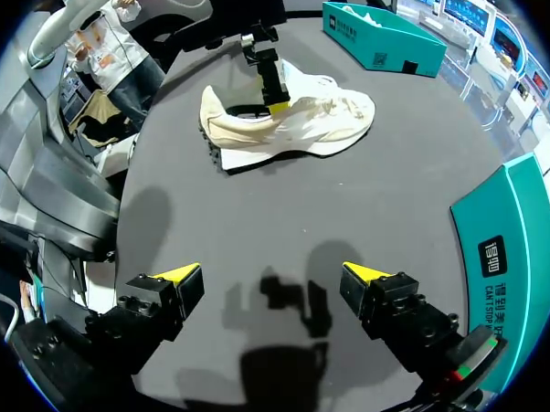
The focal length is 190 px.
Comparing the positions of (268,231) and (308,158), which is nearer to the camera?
(268,231)

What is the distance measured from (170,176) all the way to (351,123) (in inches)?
12.69

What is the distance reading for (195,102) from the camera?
394 mm

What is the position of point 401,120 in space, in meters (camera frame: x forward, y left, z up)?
(0.307, -0.261, 0.172)

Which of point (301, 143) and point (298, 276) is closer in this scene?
point (298, 276)

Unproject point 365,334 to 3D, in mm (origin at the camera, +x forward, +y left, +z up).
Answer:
(191, -119, -170)

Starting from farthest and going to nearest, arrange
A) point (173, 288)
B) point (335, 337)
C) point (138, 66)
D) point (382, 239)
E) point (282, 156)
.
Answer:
point (138, 66)
point (282, 156)
point (382, 239)
point (335, 337)
point (173, 288)

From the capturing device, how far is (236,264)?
24.9cm

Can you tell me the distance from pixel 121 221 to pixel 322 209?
0.373 metres

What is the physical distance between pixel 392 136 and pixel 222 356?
0.451 meters

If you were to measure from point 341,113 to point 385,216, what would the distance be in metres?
0.163

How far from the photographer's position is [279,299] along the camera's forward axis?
22.6 centimetres

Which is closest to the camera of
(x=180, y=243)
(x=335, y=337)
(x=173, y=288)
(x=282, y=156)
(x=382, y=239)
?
(x=173, y=288)

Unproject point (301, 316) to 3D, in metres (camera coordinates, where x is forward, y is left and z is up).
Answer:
(0.214, -0.034, -0.139)

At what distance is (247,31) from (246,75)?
13.28 inches

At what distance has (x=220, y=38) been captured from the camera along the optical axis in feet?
0.430

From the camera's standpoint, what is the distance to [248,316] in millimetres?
220

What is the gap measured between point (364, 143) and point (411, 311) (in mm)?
298

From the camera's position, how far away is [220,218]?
0.904 ft

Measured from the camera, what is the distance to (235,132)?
246 millimetres

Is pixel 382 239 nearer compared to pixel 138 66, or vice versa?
pixel 382 239

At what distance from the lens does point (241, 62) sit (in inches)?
17.57

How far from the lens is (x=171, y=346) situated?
20.6 cm
